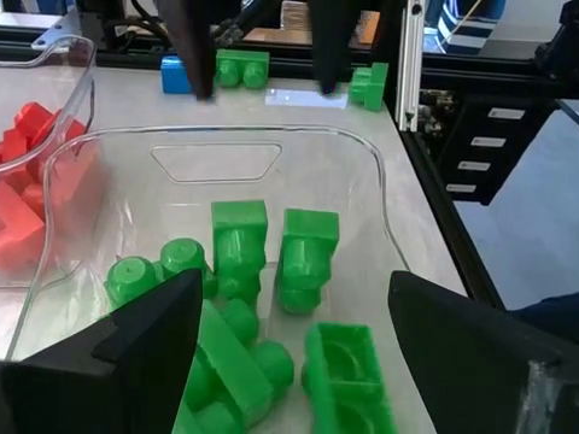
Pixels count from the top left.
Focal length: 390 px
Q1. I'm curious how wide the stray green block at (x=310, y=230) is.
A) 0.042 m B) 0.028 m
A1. B

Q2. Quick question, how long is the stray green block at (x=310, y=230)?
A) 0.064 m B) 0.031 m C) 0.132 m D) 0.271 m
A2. A

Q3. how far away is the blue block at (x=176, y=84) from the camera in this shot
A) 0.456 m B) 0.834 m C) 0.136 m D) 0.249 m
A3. A

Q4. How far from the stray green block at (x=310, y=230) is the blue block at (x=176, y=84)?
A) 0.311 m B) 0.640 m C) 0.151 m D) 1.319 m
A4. A

